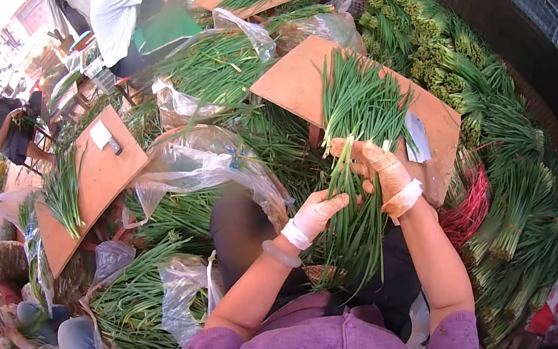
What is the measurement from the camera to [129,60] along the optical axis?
2.886 ft

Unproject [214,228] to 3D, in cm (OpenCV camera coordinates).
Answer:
(-15.8, 13.4, 52.2)

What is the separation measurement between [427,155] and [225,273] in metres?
0.622

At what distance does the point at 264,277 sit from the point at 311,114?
457mm

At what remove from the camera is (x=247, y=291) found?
31.9cm

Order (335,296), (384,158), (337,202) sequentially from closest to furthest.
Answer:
(384,158) < (337,202) < (335,296)

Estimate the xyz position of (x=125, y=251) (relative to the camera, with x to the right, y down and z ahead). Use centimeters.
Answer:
(-51.6, 26.6, 59.5)

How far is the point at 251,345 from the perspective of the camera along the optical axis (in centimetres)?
23.2

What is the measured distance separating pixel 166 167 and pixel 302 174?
0.484 meters

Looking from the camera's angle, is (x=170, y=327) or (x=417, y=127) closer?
(x=170, y=327)

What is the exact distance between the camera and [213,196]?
0.692 m

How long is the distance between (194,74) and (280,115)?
0.397 metres

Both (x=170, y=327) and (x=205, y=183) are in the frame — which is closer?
(x=170, y=327)

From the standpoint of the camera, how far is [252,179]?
2.144 feet

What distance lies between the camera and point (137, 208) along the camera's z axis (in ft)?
2.373

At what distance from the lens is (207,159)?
24.60 inches

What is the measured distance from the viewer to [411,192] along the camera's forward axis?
0.883 ft

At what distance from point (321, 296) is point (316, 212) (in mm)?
190

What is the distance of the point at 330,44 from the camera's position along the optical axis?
2.445 ft

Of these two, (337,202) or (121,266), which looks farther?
(121,266)

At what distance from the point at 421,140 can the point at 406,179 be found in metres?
0.383

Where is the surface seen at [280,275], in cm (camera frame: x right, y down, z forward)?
(0.5, 16.7, 34.4)

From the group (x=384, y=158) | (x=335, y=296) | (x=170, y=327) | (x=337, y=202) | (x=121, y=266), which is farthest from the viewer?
(x=121, y=266)
